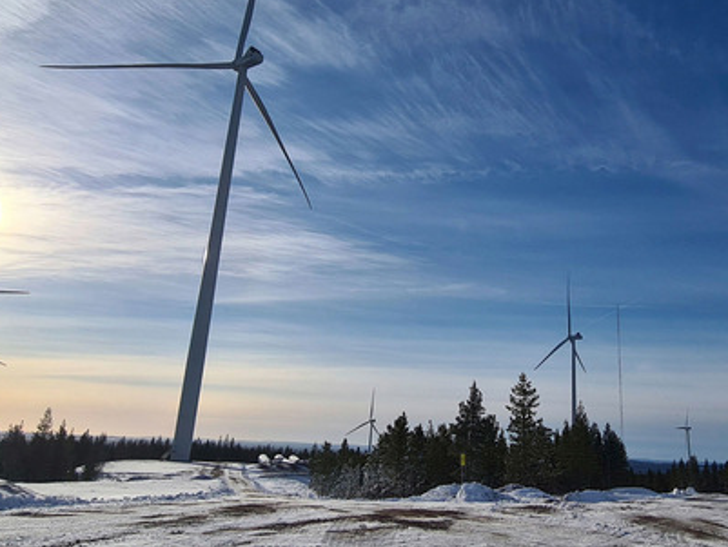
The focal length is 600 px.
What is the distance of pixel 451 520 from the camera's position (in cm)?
1972

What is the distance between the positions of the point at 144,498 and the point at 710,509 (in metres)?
26.0

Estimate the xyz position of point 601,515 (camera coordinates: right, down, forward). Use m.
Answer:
(9.62, 9.54, 23.42)

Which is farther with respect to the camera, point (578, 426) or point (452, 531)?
point (578, 426)

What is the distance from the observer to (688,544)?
15.3 metres

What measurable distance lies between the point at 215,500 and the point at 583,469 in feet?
171

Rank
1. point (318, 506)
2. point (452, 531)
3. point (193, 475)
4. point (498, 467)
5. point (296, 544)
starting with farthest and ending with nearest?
point (498, 467)
point (193, 475)
point (318, 506)
point (452, 531)
point (296, 544)

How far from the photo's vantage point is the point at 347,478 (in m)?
78.6

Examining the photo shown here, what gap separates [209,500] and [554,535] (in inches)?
603

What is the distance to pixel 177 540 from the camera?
13148 millimetres

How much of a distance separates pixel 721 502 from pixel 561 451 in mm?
31263

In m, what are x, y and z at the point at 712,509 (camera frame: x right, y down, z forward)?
(17.38, 11.64, 28.51)

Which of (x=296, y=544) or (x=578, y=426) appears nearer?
(x=296, y=544)

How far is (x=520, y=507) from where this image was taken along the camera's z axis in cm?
2776

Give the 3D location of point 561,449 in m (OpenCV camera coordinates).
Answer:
(22.86, 19.78, 66.65)

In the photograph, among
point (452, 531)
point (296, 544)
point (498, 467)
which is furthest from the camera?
point (498, 467)

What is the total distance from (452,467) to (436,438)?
3515 millimetres

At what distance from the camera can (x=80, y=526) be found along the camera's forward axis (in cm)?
1523

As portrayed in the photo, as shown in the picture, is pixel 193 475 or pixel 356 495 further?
pixel 356 495

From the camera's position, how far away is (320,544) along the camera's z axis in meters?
13.3

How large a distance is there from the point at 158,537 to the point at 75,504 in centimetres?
1092

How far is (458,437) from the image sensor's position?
70.7 metres

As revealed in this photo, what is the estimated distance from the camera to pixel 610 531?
17.6m
